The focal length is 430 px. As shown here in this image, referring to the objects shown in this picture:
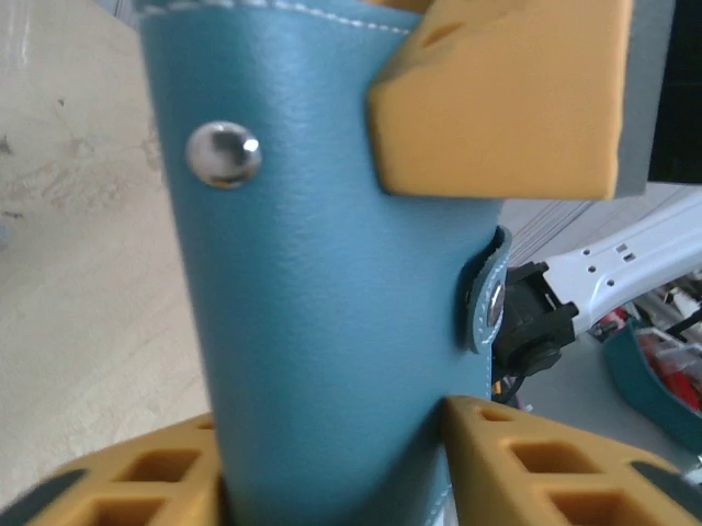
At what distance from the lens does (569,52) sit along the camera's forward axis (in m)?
0.047

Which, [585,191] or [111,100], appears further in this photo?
[111,100]

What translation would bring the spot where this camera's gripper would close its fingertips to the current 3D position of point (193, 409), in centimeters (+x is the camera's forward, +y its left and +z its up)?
(20.6, 10.9, -7.1)

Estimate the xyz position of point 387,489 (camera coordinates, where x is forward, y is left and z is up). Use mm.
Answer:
(72, -7, -39)

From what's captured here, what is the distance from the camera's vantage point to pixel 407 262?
66 mm

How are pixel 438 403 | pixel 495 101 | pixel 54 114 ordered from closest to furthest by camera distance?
1. pixel 495 101
2. pixel 438 403
3. pixel 54 114

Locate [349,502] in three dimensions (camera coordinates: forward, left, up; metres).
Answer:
(0.065, 0.000, -0.037)

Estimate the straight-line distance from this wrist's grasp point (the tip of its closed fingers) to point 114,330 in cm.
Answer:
26.9

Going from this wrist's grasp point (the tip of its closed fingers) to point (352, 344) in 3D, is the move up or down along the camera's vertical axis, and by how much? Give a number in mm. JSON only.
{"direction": "up", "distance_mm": 23}

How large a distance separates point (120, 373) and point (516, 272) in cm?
33.7

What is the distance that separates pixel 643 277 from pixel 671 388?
423mm

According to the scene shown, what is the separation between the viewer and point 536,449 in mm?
70

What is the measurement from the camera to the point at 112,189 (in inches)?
15.20

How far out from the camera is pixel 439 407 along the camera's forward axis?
8.3 cm

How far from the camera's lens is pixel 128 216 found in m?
0.377

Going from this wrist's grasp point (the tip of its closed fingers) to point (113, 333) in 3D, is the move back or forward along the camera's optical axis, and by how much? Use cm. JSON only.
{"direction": "forward", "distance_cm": 20.9}

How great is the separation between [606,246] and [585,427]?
0.303 m

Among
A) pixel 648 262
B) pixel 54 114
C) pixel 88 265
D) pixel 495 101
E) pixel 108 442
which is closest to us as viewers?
pixel 495 101

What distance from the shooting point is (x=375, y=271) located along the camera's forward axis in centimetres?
6.0

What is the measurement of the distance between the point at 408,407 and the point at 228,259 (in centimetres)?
4.1

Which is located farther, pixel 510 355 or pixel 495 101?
pixel 510 355

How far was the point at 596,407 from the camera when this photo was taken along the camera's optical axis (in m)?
0.605

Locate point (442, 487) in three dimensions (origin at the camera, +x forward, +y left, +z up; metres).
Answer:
(0.090, -0.020, -0.048)

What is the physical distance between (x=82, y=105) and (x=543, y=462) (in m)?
0.511

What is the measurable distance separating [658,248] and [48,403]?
463 millimetres

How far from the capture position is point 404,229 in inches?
2.50

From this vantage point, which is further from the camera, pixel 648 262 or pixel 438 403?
pixel 648 262
